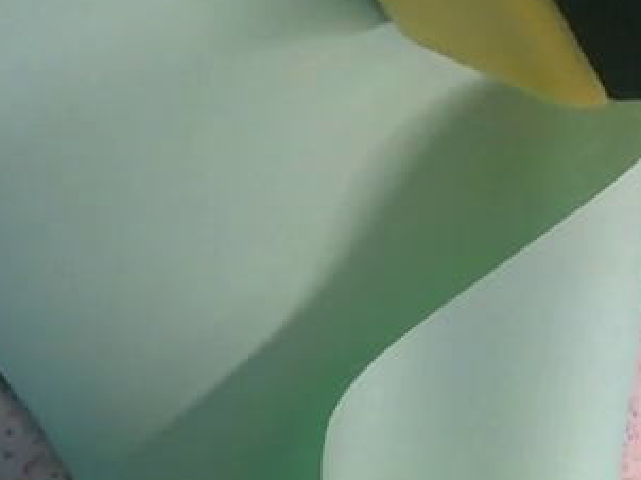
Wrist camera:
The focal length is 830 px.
Compute the depth difference, the point at (614, 215) minus the point at (555, 56). Give it in cm.

4.4 cm

Roughly how far is the point at (266, 304) from the point at (243, 194) in the actual scene, in cm?

1.4 cm

For this image, determine the depth of the point at (495, 7). Give it in cm.

8.2 cm

Looking at this photo, what's the depth of the point at (315, 281), in cm?

10.6 cm

Please report the distance between the lens and the point at (111, 315). Give it in cm.

9.5 cm

